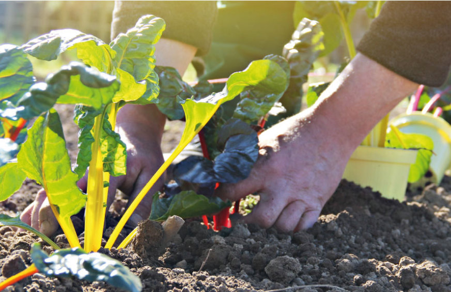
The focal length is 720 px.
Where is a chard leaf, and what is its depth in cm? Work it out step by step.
Pixel: (53, 169)
Edges: (36, 119), (77, 245)
Span in the image = √((77 − 36)² + (245 − 119)²) = 133 px
True span ≈ 12.8 cm
Distance from the camera = focal length × true span / span in the image = 720 × 12.8 / 133 = 69.3 cm
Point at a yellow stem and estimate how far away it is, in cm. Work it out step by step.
Pixel: (95, 194)
Edges: (93, 250), (98, 115)
Span in the image = √((98 − 93)² + (250 − 115)²) = 135 px
True span ≈ 13.8 cm
Distance from the camera = focal length × true span / span in the image = 720 × 13.8 / 135 = 73.6 cm
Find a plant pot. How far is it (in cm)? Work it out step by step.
Pixel: (381, 169)
Edges: (346, 165), (408, 173)
Span in the image = √((408 − 346)² + (173 − 165)²) = 63 px
True span ≈ 9.5 cm
Distance from the camera = focal length × true span / span in the image = 720 × 9.5 / 63 = 108.6 cm
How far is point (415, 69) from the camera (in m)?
0.930
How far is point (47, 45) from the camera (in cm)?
70.9
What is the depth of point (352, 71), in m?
0.949
